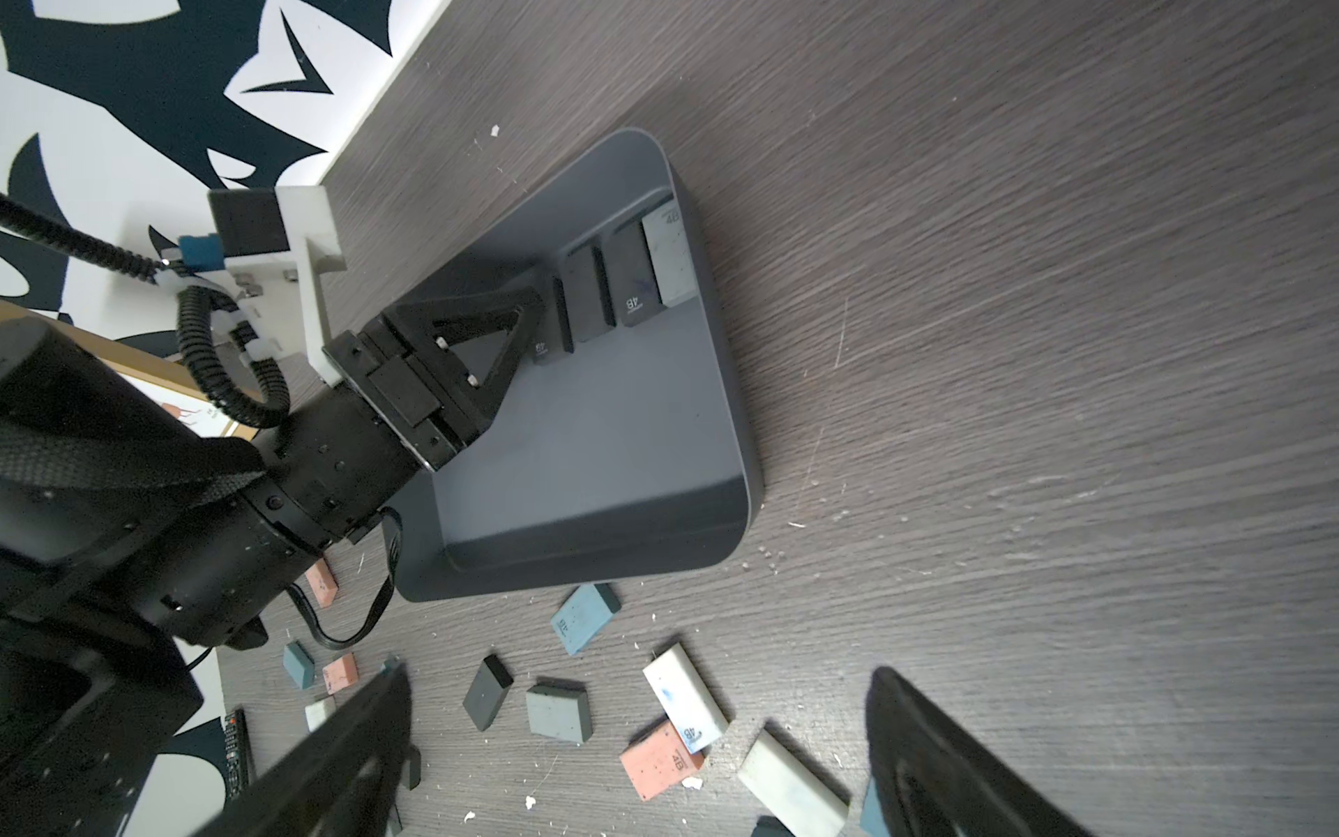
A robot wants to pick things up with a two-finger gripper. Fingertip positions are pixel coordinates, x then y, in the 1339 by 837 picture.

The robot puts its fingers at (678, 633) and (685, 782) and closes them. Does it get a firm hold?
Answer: No

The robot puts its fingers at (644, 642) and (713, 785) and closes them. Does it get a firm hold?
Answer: Yes

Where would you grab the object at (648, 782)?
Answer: [[633, 649], [704, 793]]

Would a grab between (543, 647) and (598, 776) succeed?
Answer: Yes

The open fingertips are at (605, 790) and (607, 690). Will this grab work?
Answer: No

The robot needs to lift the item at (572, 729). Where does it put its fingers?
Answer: [[557, 669], [568, 750]]

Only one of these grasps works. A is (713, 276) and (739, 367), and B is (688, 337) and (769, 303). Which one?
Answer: B

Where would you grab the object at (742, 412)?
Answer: [[703, 344], [758, 320]]

